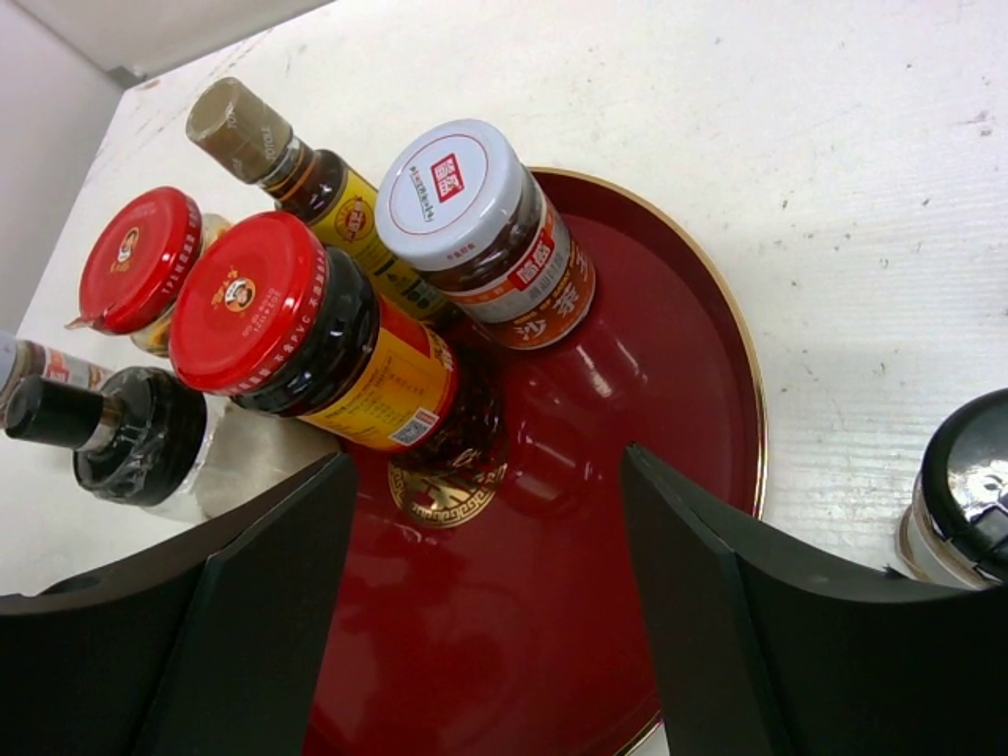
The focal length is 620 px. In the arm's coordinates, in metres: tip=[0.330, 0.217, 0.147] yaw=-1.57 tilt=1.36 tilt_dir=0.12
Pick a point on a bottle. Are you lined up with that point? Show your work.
Bottle: pixel (281, 329)
Spot straight below the gripper: (645, 551)
Offset right in the image ≈ -0.066 m
Offset up in the image ≈ 0.050 m
Image right, in the arm's axes = (cos(yaw), sin(yaw)) = (cos(-1.57), sin(-1.57)) = (0.001, -1.000)
Image up, in the arm's axes = (-sin(yaw), cos(yaw)) = (1.000, 0.001)
Move = offset right × image right + offset up × image up = -0.066 × (0.001, -1.000) + 0.050 × (1.000, 0.001) = (0.050, 0.066) m
Target = tip + move = (0.330, 0.217) + (0.050, 0.066) = (0.380, 0.283) m
Length of the move = √(0.050² + 0.066²) = 0.083 m
Lined up (within 0.02 m)? 0.083 ≥ 0.02, so no
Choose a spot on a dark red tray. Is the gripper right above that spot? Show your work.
Dark red tray: pixel (489, 637)
Spot straight below the gripper: (645, 551)
Offset right in the image ≈ -0.072 m
Offset up in the image ≈ -0.029 m
Image right, in the arm's axes = (cos(yaw), sin(yaw)) = (cos(-1.57), sin(-1.57)) = (0.001, -1.000)
Image up, in the arm's axes = (-sin(yaw), cos(yaw)) = (1.000, 0.001)
Move = offset right × image right + offset up × image up = -0.072 × (0.001, -1.000) + (-0.029) × (1.000, 0.001) = (-0.029, 0.072) m
Target = tip + move = (0.330, 0.217) + (-0.029, 0.072) = (0.301, 0.289) m
Length of the move = √((-0.029)² + 0.072²) = 0.078 m
Lined up (within 0.02 m)? 0.078 ≥ 0.02, so no
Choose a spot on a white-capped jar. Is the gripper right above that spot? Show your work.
White-capped jar: pixel (463, 211)
Spot straight below the gripper: (645, 551)
Offset right in the image ≈ -0.024 m
Offset up in the image ≈ 0.107 m
Image right, in the arm's axes = (cos(yaw), sin(yaw)) = (cos(-1.57), sin(-1.57)) = (0.001, -1.000)
Image up, in the arm's axes = (-sin(yaw), cos(yaw)) = (1.000, 0.001)
Move = offset right × image right + offset up × image up = -0.024 × (0.001, -1.000) + 0.107 × (1.000, 0.001) = (0.107, 0.024) m
Target = tip + move = (0.330, 0.217) + (0.107, 0.024) = (0.437, 0.241) m
Length of the move = √(0.107² + 0.024²) = 0.110 m
Lined up (within 0.02 m)? 0.110 ≥ 0.02, so no
